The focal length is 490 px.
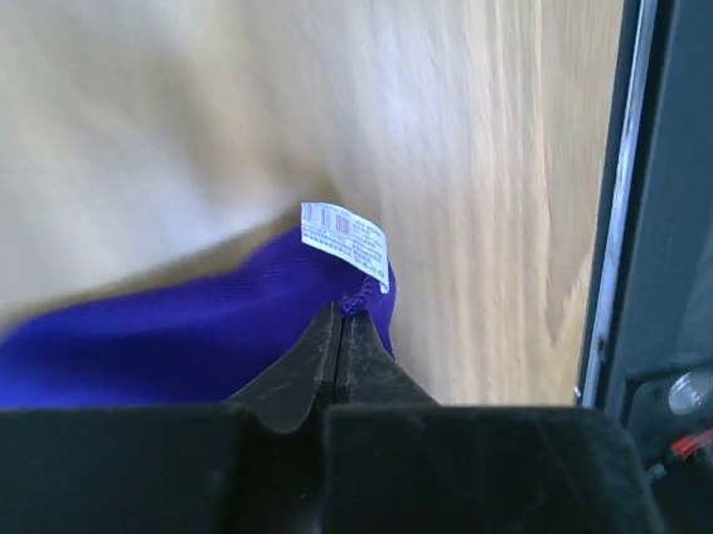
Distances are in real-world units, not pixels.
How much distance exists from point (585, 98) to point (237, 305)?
0.537 ft

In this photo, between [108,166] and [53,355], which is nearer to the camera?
[108,166]

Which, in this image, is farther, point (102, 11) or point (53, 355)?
point (53, 355)

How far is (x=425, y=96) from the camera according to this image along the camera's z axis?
0.600ft

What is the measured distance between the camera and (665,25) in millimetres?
188

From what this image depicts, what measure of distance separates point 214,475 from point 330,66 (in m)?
0.16

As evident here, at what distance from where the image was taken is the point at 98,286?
19.3 cm

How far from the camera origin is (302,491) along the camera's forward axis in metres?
0.06

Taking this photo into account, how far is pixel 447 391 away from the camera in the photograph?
261mm

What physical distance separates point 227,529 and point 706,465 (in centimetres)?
39.5

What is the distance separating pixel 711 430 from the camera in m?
0.33

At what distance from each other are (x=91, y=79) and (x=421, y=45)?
111 millimetres

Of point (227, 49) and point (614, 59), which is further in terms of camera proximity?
point (614, 59)

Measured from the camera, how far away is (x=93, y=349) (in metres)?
0.20

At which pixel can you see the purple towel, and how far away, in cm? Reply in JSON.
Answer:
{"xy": [148, 343], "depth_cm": 20.2}

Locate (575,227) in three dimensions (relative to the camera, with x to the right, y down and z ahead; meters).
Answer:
(0.102, -0.018, 0.226)

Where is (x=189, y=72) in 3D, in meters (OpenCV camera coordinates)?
(-0.055, -0.065, 0.163)

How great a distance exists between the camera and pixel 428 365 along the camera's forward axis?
250mm
